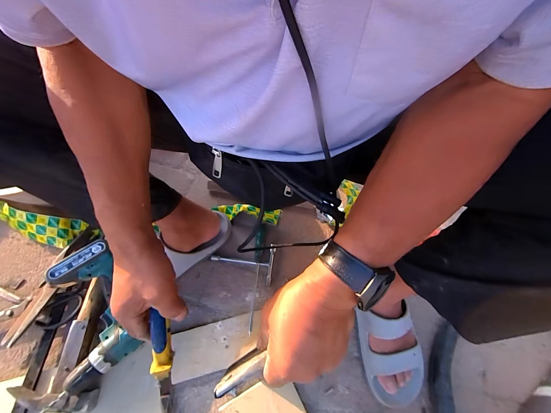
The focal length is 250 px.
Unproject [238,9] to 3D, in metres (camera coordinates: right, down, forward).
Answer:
(-0.022, -0.115, 0.147)

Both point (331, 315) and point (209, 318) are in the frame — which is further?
point (209, 318)

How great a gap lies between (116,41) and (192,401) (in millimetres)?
546

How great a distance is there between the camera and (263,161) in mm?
284

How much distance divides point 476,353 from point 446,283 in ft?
1.051

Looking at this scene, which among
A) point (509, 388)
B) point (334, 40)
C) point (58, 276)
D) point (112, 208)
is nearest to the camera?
point (334, 40)

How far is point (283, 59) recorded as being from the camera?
0.165 meters

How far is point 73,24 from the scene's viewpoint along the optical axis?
0.603 ft

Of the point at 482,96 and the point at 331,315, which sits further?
the point at 331,315

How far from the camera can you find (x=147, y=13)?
14.8 centimetres

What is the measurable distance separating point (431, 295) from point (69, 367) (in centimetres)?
62.0

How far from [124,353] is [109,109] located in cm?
41.5

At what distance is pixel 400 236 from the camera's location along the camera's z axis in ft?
0.701

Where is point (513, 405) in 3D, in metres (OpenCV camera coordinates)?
(0.457, 0.384, 0.483)

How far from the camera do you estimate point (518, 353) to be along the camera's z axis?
535mm

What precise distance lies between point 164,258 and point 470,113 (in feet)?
1.071

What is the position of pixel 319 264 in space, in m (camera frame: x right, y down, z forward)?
(0.043, 0.056, 0.241)

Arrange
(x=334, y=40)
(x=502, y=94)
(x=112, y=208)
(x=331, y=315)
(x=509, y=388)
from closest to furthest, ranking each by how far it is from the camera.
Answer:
(x=334, y=40) → (x=502, y=94) → (x=331, y=315) → (x=112, y=208) → (x=509, y=388)

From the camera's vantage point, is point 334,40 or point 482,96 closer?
point 334,40

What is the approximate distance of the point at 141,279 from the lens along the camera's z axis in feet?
0.886

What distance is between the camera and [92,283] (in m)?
0.493

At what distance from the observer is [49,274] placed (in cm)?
41.5

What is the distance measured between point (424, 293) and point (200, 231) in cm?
41.5
